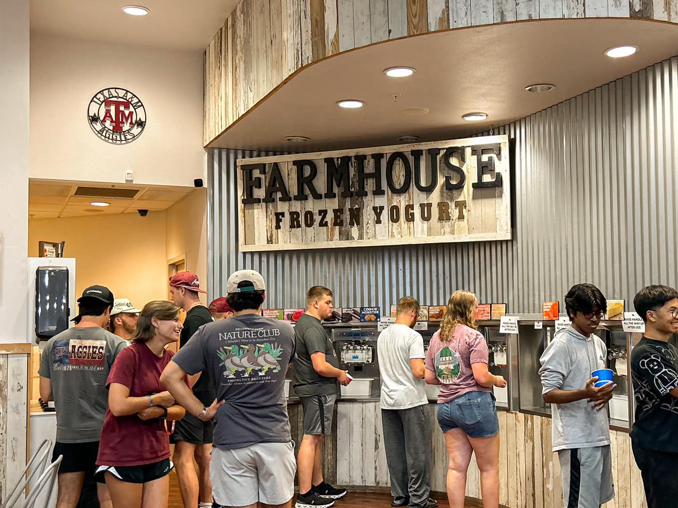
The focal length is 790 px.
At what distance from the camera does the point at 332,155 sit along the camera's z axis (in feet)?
23.1

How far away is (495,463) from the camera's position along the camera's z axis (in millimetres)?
5141

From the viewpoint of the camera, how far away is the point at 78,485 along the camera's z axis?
466cm

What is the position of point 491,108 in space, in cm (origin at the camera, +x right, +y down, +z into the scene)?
(116, -111, 597)

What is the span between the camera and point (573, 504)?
3.79 metres

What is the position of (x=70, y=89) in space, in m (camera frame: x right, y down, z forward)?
(-2.25, -1.39, 6.95)

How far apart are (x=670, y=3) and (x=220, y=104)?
3802 millimetres

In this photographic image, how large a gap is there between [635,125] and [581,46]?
0.79 metres

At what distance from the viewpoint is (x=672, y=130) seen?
183 inches

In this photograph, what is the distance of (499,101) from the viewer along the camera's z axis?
575 cm

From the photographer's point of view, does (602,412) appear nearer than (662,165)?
Yes

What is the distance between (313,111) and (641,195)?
251 centimetres

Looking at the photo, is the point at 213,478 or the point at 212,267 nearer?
the point at 213,478

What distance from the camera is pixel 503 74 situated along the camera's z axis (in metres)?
5.07

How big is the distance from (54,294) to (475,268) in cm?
331

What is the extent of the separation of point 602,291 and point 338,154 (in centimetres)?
273

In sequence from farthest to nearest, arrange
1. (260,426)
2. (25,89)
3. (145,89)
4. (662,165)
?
1. (145,89)
2. (25,89)
3. (662,165)
4. (260,426)

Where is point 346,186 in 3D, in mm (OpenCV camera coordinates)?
(77, -597, 7019)

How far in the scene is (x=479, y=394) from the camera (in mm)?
5157

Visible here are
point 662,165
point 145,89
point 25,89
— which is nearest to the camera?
point 662,165

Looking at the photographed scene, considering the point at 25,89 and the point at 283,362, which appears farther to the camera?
the point at 25,89

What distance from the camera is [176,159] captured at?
285 inches

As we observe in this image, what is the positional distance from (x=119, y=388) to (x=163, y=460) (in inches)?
16.1
